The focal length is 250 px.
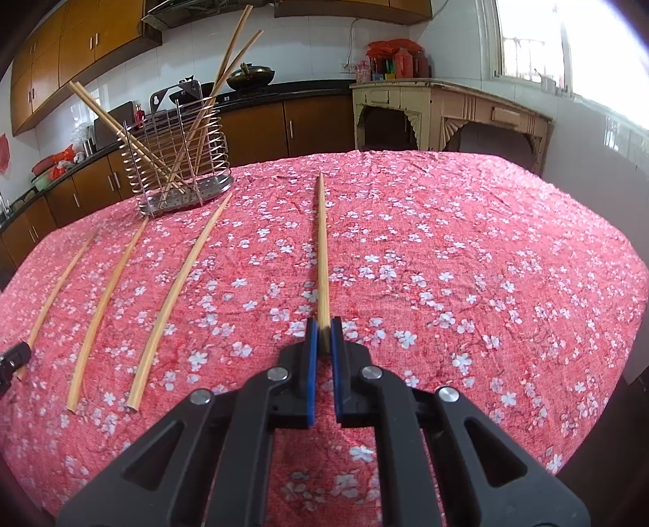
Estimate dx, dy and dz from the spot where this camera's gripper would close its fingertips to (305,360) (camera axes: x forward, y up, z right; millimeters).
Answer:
(-42, 1, -8)

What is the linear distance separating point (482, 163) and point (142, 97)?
2.150 m

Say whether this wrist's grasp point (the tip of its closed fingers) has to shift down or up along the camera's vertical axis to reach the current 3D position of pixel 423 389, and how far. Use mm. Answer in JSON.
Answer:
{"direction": "down", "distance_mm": 22}

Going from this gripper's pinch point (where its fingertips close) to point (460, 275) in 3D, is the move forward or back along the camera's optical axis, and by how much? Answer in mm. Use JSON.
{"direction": "forward", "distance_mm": 28}

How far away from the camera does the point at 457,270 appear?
16.1cm

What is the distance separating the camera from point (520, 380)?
3.62 inches

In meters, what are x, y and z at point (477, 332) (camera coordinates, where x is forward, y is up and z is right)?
(0.121, -0.039, 0.089)

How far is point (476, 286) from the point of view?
0.148m

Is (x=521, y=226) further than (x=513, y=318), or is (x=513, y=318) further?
(x=521, y=226)

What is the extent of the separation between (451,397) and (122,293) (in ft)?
0.758

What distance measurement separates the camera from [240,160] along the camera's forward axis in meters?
1.275

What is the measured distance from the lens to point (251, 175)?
346 mm

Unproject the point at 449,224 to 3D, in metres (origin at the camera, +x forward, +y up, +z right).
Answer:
(0.211, 0.038, 0.118)

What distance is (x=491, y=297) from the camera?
0.457 feet

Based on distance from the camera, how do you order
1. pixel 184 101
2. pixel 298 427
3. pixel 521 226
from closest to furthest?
pixel 298 427
pixel 521 226
pixel 184 101

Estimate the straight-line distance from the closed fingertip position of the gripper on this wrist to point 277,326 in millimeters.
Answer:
27

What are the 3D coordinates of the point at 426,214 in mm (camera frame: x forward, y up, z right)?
(226, 49, 101)

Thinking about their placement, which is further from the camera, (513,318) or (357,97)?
(357,97)

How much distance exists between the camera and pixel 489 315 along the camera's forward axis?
129 millimetres

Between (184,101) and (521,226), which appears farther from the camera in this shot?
(184,101)

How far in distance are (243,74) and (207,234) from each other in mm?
1442

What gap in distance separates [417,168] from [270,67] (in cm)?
173.2

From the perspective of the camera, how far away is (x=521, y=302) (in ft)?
0.436

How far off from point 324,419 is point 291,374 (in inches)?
1.38

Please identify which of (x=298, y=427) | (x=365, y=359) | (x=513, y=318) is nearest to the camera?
(x=298, y=427)

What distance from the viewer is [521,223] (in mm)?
214

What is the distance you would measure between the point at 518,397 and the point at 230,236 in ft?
0.797
